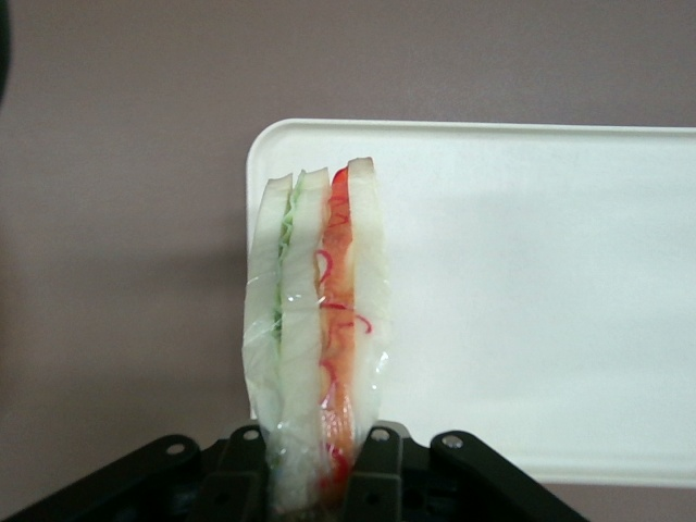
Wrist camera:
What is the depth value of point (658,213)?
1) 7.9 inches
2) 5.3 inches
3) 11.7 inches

3)

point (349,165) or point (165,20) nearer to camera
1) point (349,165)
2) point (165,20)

1)

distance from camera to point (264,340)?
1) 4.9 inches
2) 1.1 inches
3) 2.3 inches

1)

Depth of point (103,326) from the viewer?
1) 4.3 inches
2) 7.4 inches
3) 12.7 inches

3)

